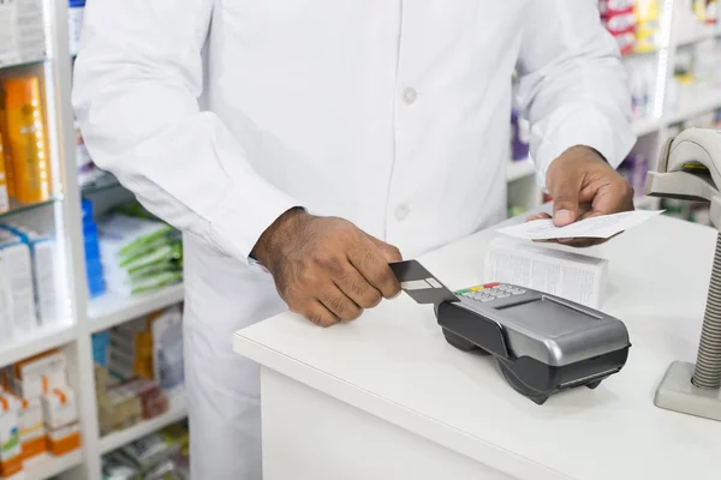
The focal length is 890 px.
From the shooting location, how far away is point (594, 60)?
172cm

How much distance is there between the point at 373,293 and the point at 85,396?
3.93ft

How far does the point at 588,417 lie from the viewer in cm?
90

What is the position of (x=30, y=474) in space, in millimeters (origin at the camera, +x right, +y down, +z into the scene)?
(-742, 528, 1992)

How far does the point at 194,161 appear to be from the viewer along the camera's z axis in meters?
1.22

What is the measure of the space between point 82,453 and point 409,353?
1335mm

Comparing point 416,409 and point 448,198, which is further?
point 448,198

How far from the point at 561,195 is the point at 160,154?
0.60 metres

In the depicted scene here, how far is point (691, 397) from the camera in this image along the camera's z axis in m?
0.91

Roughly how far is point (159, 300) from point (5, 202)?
17.8 inches

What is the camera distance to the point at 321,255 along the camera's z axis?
1.10 m

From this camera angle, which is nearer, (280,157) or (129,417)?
(280,157)

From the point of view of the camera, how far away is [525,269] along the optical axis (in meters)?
1.21

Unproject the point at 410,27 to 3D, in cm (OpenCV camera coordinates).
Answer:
(8, -33, 138)

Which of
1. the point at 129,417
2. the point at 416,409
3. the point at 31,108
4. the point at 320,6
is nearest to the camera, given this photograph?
the point at 416,409

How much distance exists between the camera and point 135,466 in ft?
7.39

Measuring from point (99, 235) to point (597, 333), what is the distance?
4.92 ft

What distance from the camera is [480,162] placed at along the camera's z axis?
1563mm

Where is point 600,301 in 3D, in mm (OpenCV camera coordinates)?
(319, 82, 1180)

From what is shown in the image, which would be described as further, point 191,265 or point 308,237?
point 191,265

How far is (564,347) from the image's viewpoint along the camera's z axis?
880 millimetres

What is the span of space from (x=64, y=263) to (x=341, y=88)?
2.90ft

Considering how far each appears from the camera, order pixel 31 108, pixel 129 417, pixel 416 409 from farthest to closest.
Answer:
1. pixel 129 417
2. pixel 31 108
3. pixel 416 409
